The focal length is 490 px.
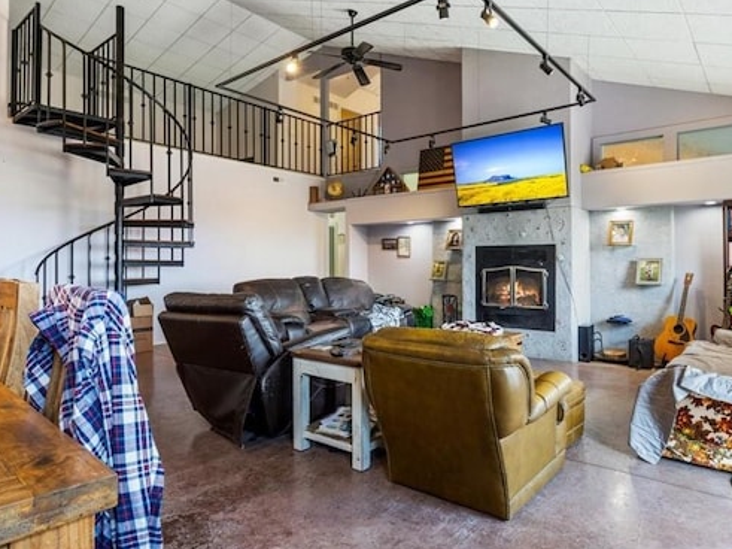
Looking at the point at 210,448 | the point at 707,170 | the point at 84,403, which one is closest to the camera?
the point at 84,403

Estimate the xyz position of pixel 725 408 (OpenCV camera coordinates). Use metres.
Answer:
(1.96, 0.73, 2.61)

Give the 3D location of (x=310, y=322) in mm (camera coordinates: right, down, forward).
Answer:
(-650, 579, 5929)

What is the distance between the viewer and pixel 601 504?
7.61 ft

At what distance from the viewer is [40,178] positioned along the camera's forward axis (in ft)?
19.6

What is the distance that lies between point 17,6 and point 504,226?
702cm

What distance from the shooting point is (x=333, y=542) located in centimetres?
206

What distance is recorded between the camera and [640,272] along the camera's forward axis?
5.72 meters

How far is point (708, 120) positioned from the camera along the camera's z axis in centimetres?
528

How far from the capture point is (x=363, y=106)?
38.0ft

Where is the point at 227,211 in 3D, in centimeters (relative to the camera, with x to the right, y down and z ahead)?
(-215, -98, 781)

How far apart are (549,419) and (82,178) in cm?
625

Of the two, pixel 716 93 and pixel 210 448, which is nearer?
pixel 210 448

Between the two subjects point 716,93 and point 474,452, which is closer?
point 474,452

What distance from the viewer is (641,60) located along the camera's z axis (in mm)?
4892

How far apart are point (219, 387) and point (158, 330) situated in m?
4.47

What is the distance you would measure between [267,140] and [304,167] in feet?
2.71

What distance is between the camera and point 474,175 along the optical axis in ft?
20.2

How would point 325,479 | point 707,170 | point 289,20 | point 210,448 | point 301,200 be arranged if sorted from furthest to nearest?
1. point 301,200
2. point 289,20
3. point 707,170
4. point 210,448
5. point 325,479

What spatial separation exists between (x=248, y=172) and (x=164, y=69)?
8.35ft

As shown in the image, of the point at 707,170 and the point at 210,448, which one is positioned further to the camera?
the point at 707,170

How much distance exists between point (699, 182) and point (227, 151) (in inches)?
320

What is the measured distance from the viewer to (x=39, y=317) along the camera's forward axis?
1.28 metres
